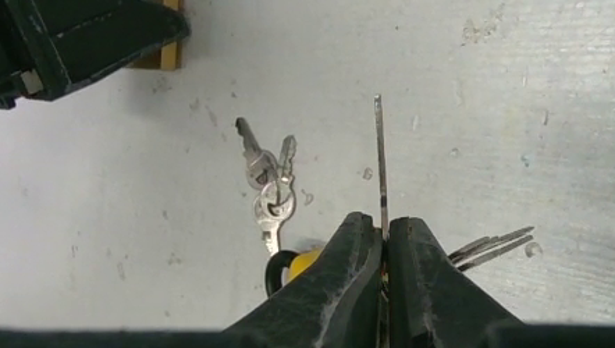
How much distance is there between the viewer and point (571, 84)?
0.625ft

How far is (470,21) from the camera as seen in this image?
216 mm

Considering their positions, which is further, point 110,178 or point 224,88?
point 110,178

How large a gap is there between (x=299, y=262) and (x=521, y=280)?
3.99 inches

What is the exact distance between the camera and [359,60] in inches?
10.01

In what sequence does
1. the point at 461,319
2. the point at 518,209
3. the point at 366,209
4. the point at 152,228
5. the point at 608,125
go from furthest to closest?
the point at 152,228 → the point at 366,209 → the point at 518,209 → the point at 608,125 → the point at 461,319

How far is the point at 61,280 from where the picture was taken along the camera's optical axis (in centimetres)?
45.9

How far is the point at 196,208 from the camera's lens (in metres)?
0.34

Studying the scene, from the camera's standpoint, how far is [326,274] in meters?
0.10

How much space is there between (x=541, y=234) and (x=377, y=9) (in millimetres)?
113

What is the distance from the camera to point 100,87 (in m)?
0.41

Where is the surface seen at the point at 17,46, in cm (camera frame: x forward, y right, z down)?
(27.4, -12.2, -5.4)

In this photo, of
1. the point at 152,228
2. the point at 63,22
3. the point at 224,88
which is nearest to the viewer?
the point at 63,22

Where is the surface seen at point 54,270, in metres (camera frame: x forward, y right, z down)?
(0.468, -0.180, 0.069)

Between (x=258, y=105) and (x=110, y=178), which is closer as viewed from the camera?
(x=258, y=105)

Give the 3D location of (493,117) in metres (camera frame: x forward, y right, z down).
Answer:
(0.212, 0.067, -0.020)

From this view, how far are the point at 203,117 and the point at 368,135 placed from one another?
113mm

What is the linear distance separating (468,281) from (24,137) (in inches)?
18.25

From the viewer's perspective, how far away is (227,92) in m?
0.32

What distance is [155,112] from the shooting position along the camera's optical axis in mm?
365

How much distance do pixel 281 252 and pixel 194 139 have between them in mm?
93

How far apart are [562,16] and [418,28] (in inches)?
2.32

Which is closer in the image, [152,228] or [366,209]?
[366,209]
